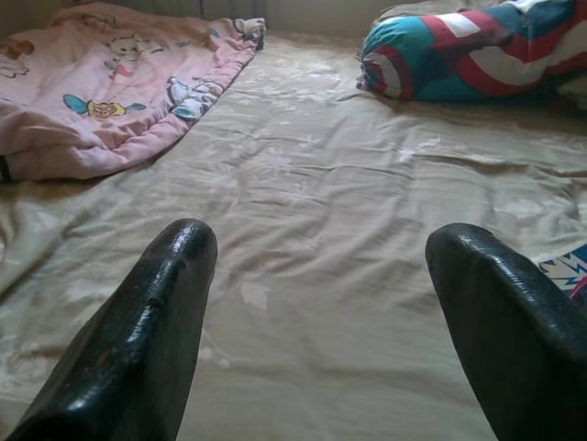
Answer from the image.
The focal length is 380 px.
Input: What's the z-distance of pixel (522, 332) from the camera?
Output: 6.3 centimetres.
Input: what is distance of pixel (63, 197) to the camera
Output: 50.8 centimetres.
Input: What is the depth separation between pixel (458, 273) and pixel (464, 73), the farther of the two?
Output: 75.4 centimetres.
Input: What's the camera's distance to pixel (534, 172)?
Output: 67.5 centimetres.
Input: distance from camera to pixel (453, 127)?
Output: 81.3 centimetres.
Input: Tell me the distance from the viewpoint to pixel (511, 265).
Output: 7.2 centimetres.
